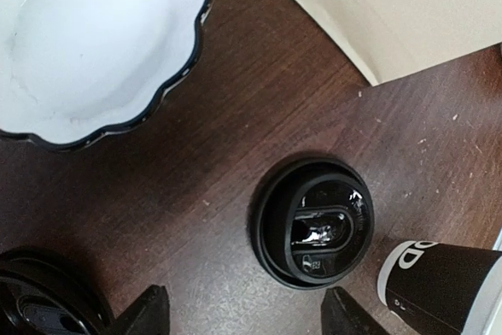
Centering the tool tip on the cup at <446, 290> calls for a sideways translation of 12.2cm right.
For the fingers to line up with the black lid at <312, 214>, the hand should shift 3.9cm right.
The axial distance from the jaws to the black lid at <312, 214> is 7.2cm.
The axial distance from the jaws to the cup at <446, 290> is 2.3cm.
